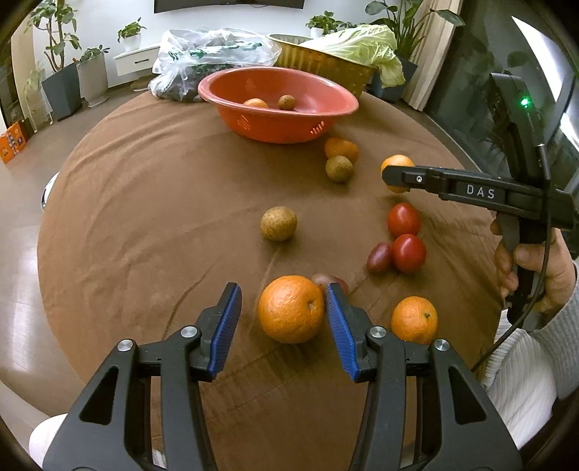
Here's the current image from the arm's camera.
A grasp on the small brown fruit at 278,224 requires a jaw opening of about 1.1 in.
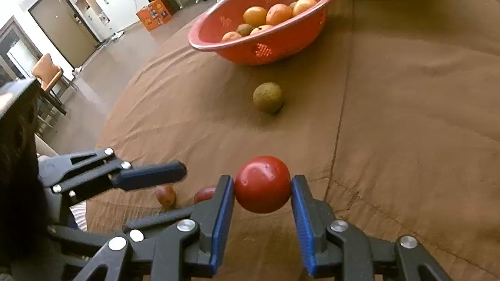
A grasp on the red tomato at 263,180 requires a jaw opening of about 1.1 in.
